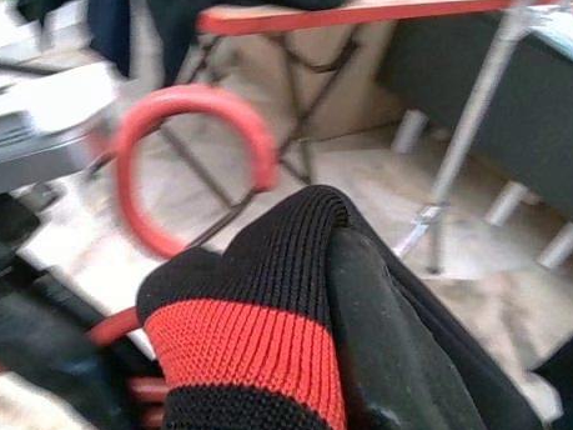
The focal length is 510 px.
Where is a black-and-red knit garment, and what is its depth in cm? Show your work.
Position in the image: (235, 320)
Edge pixels: (160, 359), (334, 356)
Size in the image = √((334 - 160)² + (359 - 356)²) = 174 px
Real size ≈ 2.3 cm
Distance from the camera = focal length · real size / size in the image = 510 · 2.3 / 174 = 6.7 cm
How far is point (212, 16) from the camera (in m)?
0.550
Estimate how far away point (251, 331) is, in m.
0.062
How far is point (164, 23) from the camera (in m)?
0.576
